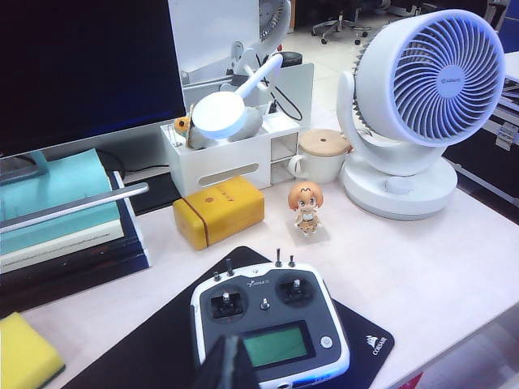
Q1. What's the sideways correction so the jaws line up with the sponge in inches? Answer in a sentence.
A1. The side-to-side move that centers the gripper on the sponge is 10.4 in to the left.

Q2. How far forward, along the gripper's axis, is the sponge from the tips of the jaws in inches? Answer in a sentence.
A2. The sponge lies ahead of the gripper tips, along the gripper axis, by 8.2 in.

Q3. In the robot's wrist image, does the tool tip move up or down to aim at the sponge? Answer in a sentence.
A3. To line up on the sponge, the camera view shows the gripper should go down.

